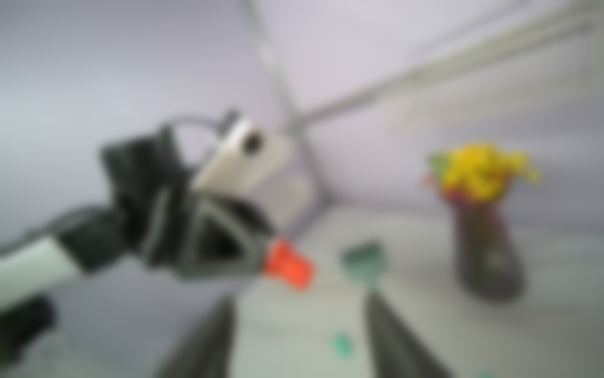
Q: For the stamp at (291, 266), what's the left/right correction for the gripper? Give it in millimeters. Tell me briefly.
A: 5 mm left.
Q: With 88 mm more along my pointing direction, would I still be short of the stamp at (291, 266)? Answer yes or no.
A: No
